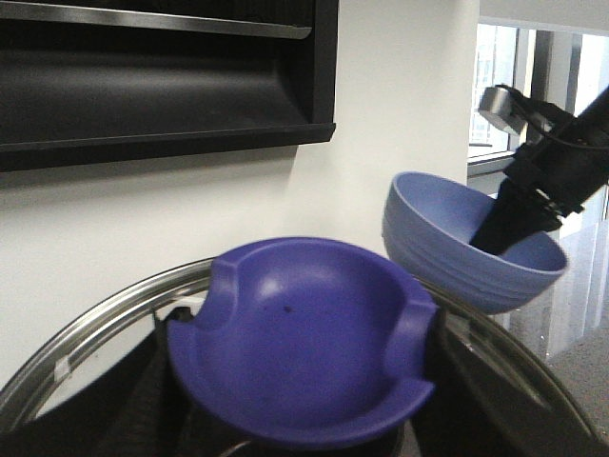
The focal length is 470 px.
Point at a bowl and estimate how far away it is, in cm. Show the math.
Position in the image: (446, 242)
Edges: (387, 200), (548, 287)
Apparent size = sqrt((548 - 387)^2 + (287 - 200)^2) = 183 px
Real size ≈ 12.9 cm
Distance = focal length * real size / apparent size = 470 * 12.9 / 183 = 33.1 cm
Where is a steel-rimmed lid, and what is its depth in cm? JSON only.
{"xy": [85, 328], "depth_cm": 15.5}
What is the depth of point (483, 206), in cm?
41.2
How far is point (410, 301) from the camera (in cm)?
10.5
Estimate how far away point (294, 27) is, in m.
0.50
